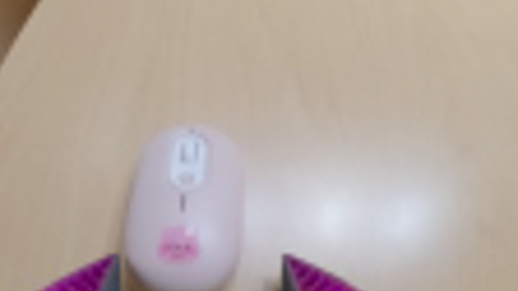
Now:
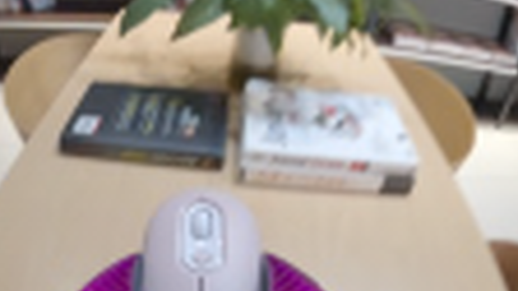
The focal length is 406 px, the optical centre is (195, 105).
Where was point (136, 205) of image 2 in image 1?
out of view
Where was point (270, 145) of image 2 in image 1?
out of view
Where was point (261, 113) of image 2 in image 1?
out of view
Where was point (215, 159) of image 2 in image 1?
out of view
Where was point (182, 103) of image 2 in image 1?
out of view
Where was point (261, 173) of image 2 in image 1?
out of view
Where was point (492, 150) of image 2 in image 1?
out of view
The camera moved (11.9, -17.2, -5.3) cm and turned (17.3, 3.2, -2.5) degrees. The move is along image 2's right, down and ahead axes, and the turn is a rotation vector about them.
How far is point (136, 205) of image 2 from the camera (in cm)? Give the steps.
In image 1: out of view, so can't triangulate
Estimated depth: about 51.4 cm
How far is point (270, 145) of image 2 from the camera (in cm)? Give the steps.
In image 1: out of view, so can't triangulate
Estimated depth: about 55.3 cm
